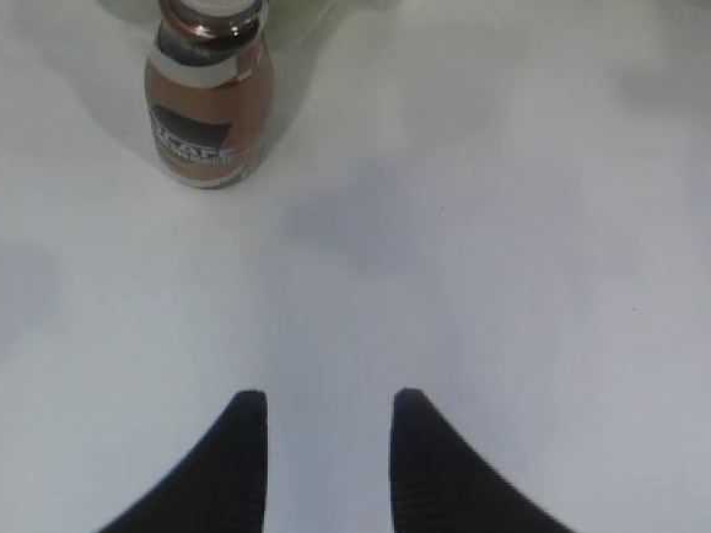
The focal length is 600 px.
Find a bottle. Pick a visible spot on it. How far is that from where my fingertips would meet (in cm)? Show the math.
Where the fingertips would meet: pixel (330, 433), depth ≈ 12.0 cm
Bottle: pixel (210, 73), depth ≈ 22.9 cm
Forward = object depth − fingertip depth = 22.9 − 12.0 = 10.9 cm
Right of the fingertips ≈ -4.3 cm
Down from the fingertips ≈ -10.8 cm
Straight-line distance = √(forward² + right² + down²) = √(10.9² + (-4.3)² + (-10.8)²) = 15.9 cm
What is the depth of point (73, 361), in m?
0.310
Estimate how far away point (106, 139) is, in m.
0.333
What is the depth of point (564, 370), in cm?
36.0
